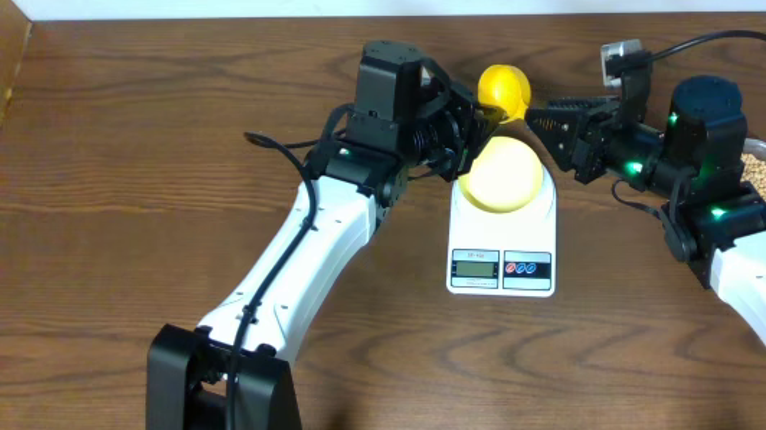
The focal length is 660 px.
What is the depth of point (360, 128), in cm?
60.9
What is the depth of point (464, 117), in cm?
68.3
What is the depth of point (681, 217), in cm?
58.9
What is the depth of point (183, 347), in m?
0.43
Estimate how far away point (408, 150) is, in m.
0.65
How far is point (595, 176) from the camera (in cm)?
67.3
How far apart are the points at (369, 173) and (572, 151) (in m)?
0.22
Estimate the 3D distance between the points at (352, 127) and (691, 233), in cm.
32.1
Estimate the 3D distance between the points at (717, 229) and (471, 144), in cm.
27.3
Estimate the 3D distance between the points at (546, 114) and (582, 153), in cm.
5.7
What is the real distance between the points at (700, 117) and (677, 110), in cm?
2.1
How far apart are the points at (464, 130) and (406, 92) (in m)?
0.10
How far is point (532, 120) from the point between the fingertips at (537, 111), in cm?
2.4
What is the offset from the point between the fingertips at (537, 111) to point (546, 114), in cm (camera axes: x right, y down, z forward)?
0.5, 1.1, -3.6
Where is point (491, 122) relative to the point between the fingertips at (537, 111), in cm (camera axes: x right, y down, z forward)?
-5.1, 1.3, -0.3
